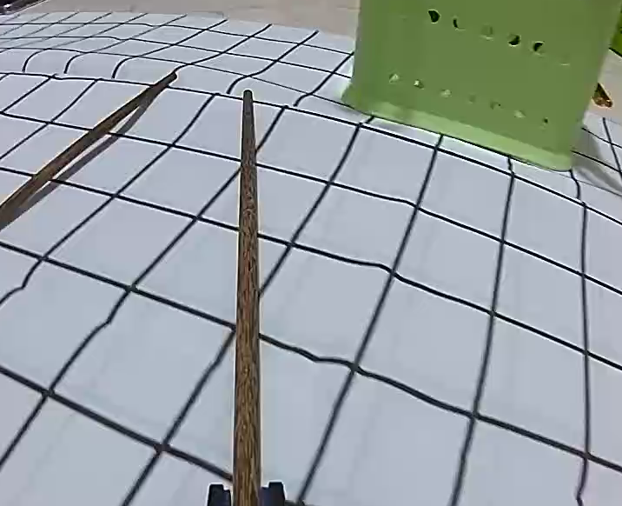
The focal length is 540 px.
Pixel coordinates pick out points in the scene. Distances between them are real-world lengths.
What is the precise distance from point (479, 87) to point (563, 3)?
6.9cm

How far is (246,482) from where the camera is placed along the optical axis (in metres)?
0.12

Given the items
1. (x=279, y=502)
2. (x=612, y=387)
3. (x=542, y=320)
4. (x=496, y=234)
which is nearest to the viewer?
(x=279, y=502)

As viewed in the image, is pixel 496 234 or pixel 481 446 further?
pixel 496 234

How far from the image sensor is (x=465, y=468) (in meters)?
0.14

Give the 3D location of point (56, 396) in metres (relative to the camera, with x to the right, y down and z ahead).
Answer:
(-0.073, 0.039, 0.139)

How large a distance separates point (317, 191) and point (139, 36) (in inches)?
9.87

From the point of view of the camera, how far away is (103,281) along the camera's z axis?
176 millimetres

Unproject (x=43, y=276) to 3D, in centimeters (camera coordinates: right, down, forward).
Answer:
(-9.5, 0.5, 17.5)

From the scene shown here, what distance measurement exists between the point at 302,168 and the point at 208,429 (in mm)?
139

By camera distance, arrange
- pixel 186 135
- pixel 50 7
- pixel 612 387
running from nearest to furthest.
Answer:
pixel 612 387, pixel 186 135, pixel 50 7

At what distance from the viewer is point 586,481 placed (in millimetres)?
136

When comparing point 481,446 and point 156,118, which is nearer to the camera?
point 481,446

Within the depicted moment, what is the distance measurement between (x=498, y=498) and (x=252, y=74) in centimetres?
27.7

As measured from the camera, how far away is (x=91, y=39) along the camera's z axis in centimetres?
37.5

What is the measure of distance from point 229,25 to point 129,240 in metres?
0.29

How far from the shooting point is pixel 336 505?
12.3 cm

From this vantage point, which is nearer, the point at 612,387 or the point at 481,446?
the point at 481,446

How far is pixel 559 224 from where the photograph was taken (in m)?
0.24

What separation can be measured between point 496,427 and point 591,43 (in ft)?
0.69

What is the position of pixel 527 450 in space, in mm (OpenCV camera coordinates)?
(66, 55, 143)

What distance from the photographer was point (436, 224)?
0.22m

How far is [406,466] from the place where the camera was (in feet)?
0.44
